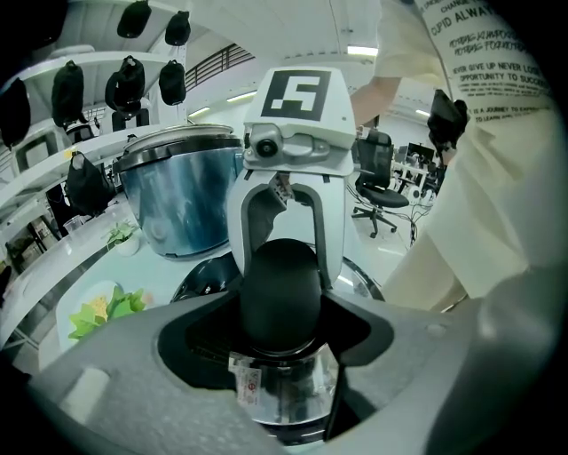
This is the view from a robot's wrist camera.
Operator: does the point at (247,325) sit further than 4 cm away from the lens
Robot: Yes.
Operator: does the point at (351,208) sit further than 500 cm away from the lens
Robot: No.
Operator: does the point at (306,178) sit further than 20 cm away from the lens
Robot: No.
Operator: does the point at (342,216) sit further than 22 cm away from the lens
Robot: No.
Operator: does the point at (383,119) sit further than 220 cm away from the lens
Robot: Yes.
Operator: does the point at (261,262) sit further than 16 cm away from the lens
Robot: No.
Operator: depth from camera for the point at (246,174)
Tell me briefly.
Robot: 12.7 cm, roughly.
